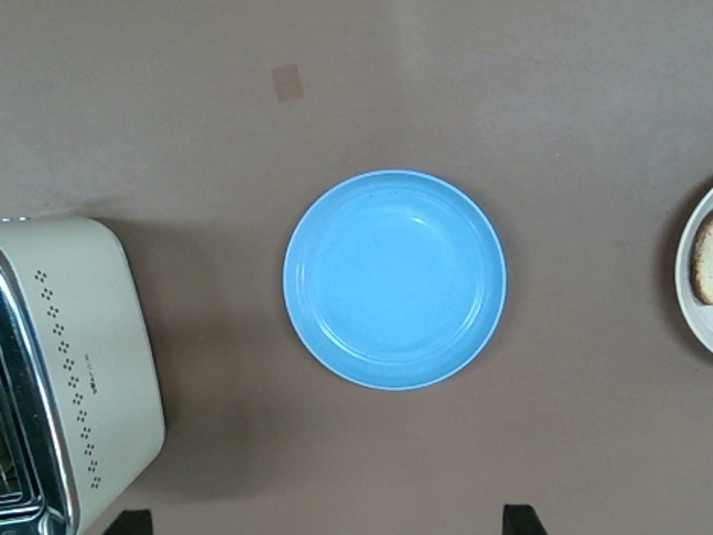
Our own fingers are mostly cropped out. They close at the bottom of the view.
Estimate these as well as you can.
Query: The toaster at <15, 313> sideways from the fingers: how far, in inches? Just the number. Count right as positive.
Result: -8.8
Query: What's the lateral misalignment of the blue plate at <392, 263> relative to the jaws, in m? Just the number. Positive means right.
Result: 0.031
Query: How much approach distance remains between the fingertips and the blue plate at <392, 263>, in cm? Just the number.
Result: 38.2
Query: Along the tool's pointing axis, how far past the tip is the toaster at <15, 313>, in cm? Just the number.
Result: 22.5
